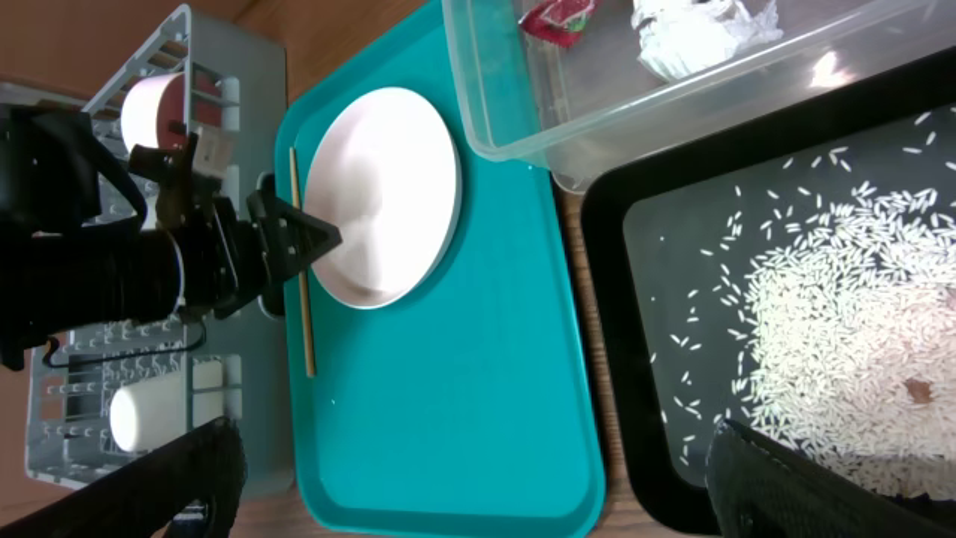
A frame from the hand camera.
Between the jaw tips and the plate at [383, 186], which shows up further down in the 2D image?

The jaw tips are further down in the 2D image.

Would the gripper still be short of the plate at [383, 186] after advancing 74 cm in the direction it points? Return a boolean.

False

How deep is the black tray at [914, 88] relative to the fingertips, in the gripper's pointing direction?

In the pointing direction, the distance still to close between the jaws and the black tray at [914, 88] is 14.6 cm.

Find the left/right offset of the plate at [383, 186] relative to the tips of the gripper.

Laterally, the plate at [383, 186] lies away from the gripper tips by 8.2 cm to the left.

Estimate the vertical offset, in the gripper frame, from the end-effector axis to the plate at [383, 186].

The up/down move of the end effector in its own frame that lines it up with the plate at [383, 186] is 4.0 cm down.

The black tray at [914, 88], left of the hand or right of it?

To bring the tool in line with the black tray at [914, 88], nudge it right.

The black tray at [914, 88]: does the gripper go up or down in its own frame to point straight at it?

In gripper coordinates, the vertical direction toward the black tray at [914, 88] is up.

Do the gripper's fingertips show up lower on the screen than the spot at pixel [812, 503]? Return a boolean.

False.

